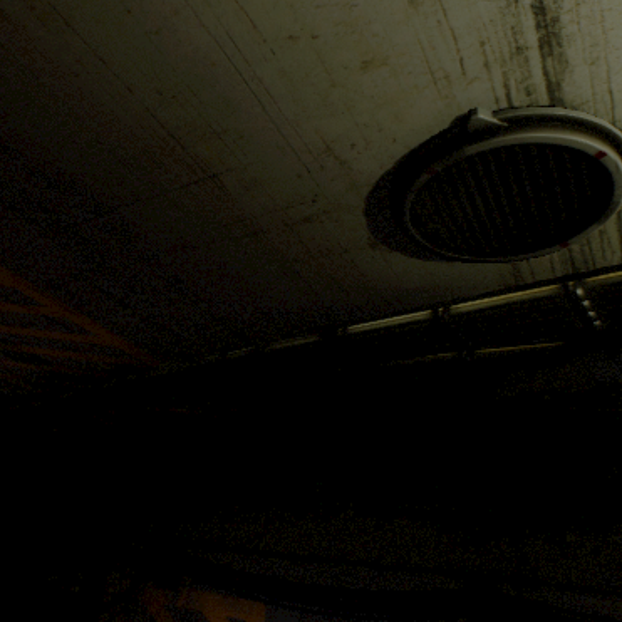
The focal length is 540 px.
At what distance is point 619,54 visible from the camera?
1690 mm

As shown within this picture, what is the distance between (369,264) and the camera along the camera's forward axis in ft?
9.06

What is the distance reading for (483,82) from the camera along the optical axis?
5.85ft

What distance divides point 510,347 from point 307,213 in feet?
5.46

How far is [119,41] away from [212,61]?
31 centimetres

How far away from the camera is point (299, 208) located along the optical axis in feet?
7.84

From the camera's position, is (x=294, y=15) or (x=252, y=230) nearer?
(x=294, y=15)

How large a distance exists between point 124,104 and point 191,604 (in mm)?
5113

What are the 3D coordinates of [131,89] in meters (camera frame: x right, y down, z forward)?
(-0.65, -0.81, 1.81)

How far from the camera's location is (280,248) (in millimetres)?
2681

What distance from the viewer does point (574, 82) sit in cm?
178

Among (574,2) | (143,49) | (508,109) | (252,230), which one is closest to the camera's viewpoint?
(574,2)

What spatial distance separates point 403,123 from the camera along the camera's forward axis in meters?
1.94

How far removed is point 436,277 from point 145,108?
1659 mm

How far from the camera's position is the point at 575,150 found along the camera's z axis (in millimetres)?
1912

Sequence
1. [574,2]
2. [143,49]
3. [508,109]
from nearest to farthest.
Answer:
1. [574,2]
2. [143,49]
3. [508,109]

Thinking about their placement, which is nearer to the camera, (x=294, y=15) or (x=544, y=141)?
(x=294, y=15)

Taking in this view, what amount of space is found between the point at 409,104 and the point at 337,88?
255 millimetres

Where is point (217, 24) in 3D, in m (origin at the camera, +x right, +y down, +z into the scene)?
(-0.30, -0.90, 1.59)

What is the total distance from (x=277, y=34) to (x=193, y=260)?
4.73 ft

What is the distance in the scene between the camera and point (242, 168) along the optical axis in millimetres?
2166

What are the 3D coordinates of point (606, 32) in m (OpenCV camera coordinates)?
(0.81, -0.80, 1.63)

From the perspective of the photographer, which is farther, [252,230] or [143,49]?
[252,230]
